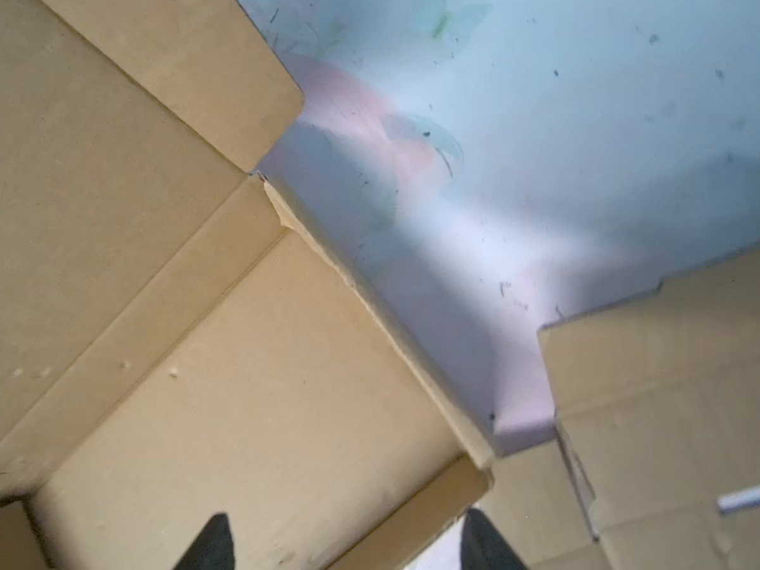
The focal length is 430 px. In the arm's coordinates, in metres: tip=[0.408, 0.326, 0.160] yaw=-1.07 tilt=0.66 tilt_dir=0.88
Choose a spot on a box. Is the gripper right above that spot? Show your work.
Box: at (30, 304)
Where the gripper would land: (411, 425)
Error right in the image ≈ -0.140 m
Error up in the image ≈ 0.056 m
Image right, in the arm's axes = (cos(yaw), sin(yaw)) = (cos(-1.07), sin(-1.07)) = (0.480, -0.877)
Image up, in the arm's axes = (-sin(yaw), cos(yaw)) = (0.877, 0.480)
Move = error right × image right + error up × image up = -0.140 × (0.480, -0.877) + 0.056 × (0.877, 0.480) = (-0.018, 0.150) m
New position = tip + move = (0.408, 0.326) + (-0.018, 0.150) = (0.390, 0.476) m
Length of the move = √((-0.018)² + 0.150²) = 0.151 m
Lined up (within 0.02 m)? 0.151 ≥ 0.02, so no
